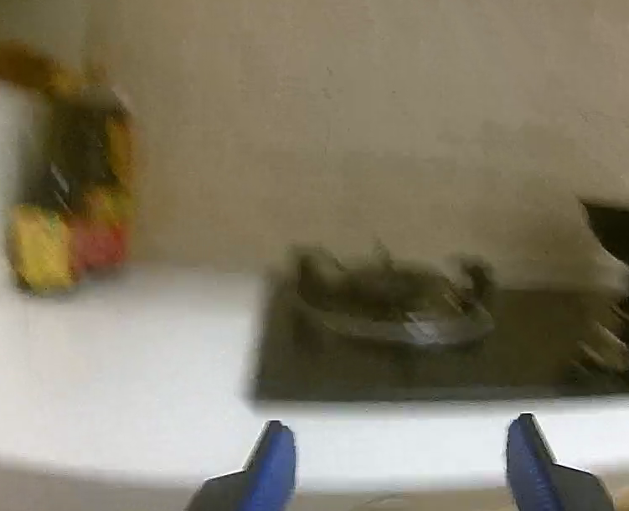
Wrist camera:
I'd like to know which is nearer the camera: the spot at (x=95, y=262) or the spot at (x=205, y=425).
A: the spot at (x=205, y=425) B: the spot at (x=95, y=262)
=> A
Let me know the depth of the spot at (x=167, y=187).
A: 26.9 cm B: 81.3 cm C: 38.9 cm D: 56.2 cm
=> B
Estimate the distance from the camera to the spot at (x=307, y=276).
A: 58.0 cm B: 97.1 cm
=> A
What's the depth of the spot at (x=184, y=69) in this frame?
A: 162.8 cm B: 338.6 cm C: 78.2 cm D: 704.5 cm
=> C
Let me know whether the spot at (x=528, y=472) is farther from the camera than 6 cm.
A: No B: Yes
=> B
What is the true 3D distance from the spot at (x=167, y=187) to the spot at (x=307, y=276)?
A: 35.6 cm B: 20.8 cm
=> A
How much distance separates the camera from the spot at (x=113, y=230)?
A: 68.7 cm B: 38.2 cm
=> A
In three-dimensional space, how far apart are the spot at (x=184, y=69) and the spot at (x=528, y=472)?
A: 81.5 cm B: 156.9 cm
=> A
